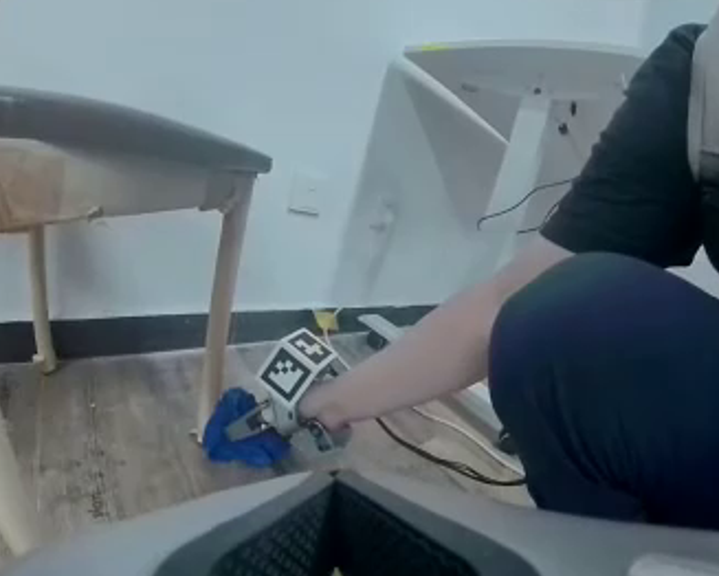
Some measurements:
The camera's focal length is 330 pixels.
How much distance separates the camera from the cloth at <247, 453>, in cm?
43.4 cm.
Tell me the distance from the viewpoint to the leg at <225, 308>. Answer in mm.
395 mm.
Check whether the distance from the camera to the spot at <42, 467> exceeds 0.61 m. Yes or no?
No.
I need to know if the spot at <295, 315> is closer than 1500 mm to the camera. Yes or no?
Yes.
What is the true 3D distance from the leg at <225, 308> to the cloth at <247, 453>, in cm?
22.4 cm.
